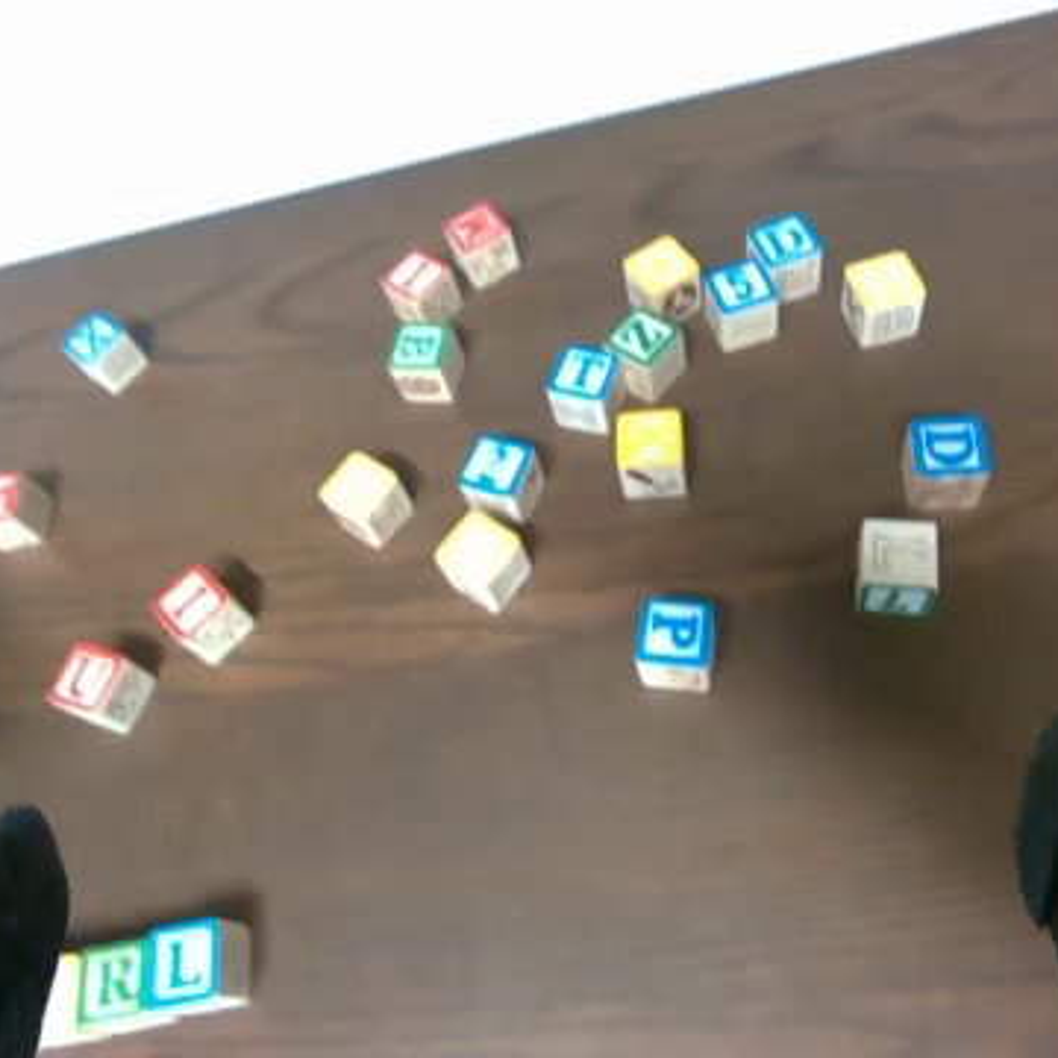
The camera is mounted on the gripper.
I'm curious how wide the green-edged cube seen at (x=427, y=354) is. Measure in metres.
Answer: About 0.040 metres, judging by the image.
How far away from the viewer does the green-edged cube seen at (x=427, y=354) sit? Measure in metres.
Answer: It's 0.501 metres away.
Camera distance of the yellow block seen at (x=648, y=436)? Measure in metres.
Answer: 0.447 metres or so.
